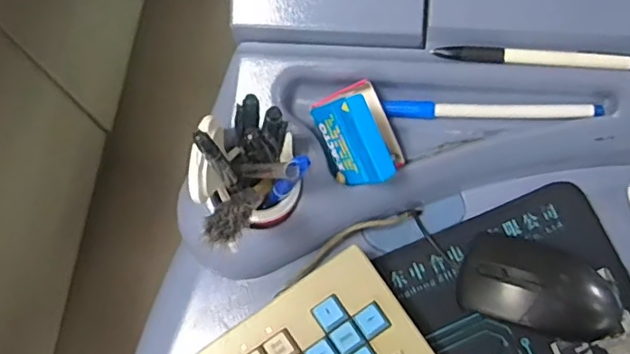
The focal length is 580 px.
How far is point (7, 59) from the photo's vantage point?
0.874m

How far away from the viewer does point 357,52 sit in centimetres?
38.7

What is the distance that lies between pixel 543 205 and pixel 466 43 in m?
0.130

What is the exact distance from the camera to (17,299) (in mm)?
945

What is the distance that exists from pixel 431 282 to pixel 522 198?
93 mm

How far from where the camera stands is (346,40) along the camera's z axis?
1.274 ft

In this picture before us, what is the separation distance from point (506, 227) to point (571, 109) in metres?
0.092

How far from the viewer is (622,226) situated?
39.8 centimetres

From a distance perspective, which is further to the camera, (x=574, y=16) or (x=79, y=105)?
(x=79, y=105)

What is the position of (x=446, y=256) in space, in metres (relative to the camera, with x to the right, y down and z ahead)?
(0.094, 0.056, 0.399)

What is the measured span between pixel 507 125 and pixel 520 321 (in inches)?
5.23

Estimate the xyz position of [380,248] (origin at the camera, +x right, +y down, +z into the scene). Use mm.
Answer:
(48, 52, 410)

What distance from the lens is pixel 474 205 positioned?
0.413 meters

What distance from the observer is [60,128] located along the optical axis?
3.330 feet

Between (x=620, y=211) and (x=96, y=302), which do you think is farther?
(x=96, y=302)

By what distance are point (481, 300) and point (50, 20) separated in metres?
0.846

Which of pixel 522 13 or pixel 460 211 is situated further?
pixel 460 211

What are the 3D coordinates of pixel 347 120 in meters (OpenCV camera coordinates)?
(0.021, -0.033, 0.352)

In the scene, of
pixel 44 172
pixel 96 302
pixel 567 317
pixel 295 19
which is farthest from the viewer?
pixel 96 302

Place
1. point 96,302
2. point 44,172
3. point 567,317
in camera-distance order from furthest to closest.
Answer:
1. point 96,302
2. point 44,172
3. point 567,317

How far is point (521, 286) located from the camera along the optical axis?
362 millimetres

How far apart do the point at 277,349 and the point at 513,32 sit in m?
0.252

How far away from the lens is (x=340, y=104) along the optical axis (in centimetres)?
35.2
